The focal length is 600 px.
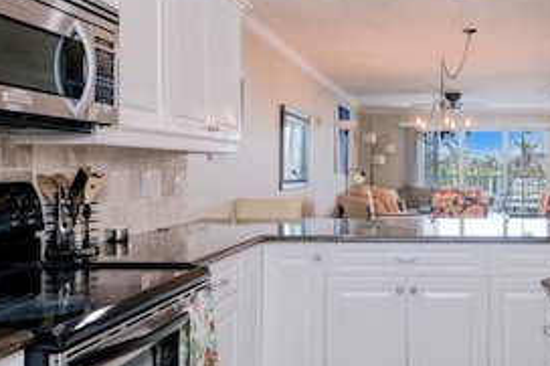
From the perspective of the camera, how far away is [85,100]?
1.98m

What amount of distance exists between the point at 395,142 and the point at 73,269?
1025 centimetres

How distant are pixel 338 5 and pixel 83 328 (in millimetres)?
3372

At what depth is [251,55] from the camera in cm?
495

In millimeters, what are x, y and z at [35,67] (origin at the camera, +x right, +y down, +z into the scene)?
(-651, -320, 1794)

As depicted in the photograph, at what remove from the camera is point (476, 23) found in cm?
457

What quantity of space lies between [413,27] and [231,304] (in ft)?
10.2

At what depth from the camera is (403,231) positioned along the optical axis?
310 cm

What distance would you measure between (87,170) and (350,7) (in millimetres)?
2560

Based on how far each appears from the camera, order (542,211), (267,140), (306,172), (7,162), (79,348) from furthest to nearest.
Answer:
1. (542,211)
2. (306,172)
3. (267,140)
4. (7,162)
5. (79,348)

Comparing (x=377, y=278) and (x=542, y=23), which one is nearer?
(x=377, y=278)

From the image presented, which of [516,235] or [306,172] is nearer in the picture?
[516,235]

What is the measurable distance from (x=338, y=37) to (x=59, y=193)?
3.54m

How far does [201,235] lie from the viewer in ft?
9.63

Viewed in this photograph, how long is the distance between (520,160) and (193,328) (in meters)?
10.8

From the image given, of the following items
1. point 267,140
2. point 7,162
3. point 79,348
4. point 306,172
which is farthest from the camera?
point 306,172

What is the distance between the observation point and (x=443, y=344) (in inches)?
113

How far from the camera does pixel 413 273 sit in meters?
2.88

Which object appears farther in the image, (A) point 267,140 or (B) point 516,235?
(A) point 267,140

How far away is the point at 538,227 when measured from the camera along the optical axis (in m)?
3.09

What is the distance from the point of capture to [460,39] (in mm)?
5167

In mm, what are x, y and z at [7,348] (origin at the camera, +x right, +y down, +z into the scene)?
(-509, 323, 1253)

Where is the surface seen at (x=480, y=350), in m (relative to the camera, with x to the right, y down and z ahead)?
(1.02, 0.83, 2.82)
